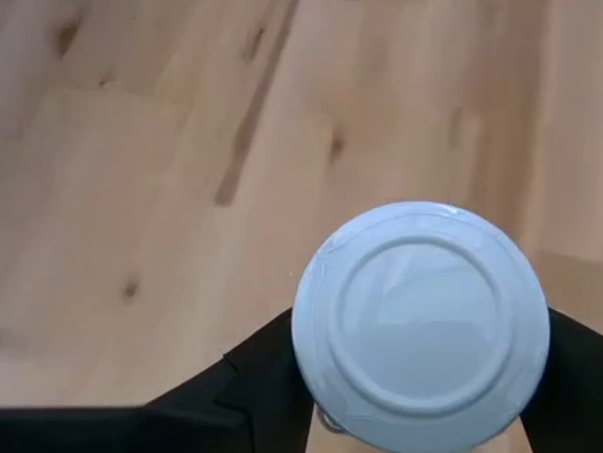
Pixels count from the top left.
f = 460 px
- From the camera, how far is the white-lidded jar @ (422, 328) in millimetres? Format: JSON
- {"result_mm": 73}
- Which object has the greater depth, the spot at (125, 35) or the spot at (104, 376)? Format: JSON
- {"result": "spot at (125, 35)"}
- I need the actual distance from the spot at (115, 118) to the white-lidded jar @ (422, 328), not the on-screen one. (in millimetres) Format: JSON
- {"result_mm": 271}
